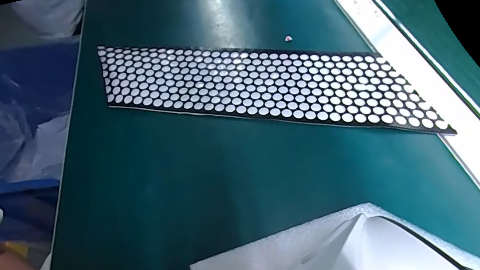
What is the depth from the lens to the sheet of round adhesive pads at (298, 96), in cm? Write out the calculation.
Edges: (101, 73), (424, 101)
True span across the line of sight ≈ 35.3 cm
Span in pixels = √((424 − 101)² + (101 − 73)²) = 324 px
Focal length ≈ 270 px
Depth = focal length × true span ÷ span in pixels = 270 × 35.3 ÷ 324 = 29.4 cm
